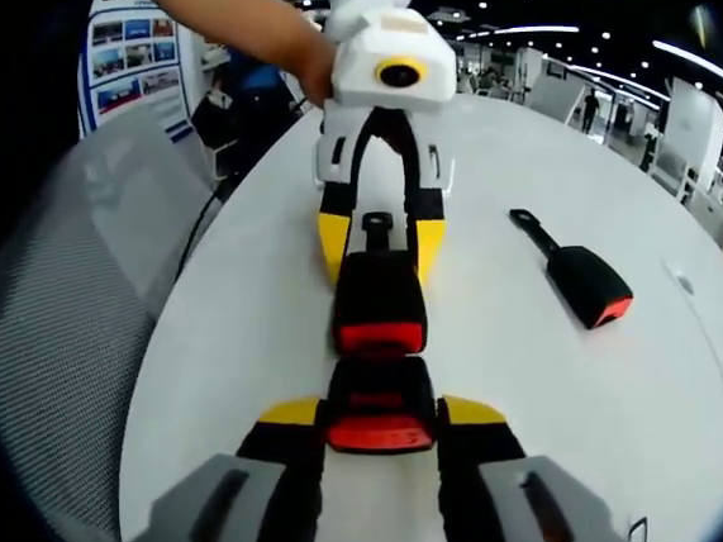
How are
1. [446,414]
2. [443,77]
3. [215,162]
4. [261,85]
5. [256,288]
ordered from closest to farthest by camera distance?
[446,414] → [443,77] → [256,288] → [261,85] → [215,162]

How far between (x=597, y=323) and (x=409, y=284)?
0.140m

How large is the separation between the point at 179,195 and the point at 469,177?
0.369m

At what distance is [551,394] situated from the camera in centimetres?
11.4

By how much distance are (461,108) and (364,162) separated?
2.311 ft

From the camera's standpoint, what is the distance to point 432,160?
0.168 meters

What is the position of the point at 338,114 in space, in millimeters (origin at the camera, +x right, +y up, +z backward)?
(-16, 107, -160)

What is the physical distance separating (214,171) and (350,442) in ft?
6.627

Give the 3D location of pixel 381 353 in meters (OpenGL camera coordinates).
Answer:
(0.010, -0.040, -0.126)

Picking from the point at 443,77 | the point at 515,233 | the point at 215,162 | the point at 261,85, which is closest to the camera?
the point at 443,77

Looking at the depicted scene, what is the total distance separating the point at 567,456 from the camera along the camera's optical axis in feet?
0.275

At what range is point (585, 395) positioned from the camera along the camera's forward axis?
10.6 centimetres

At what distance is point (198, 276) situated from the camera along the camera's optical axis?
21.4 cm

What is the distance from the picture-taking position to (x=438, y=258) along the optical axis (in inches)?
8.04

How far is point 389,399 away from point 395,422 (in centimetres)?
1.0

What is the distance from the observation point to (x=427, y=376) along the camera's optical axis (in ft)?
0.370

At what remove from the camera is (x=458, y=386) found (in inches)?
5.06

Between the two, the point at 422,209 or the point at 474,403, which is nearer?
the point at 474,403

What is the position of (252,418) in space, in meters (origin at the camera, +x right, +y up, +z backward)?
(-0.061, -0.081, -0.123)

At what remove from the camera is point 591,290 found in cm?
13.4

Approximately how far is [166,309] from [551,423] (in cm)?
29.3

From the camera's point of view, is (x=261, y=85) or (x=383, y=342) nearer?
(x=383, y=342)

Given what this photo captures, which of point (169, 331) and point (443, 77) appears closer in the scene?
point (443, 77)
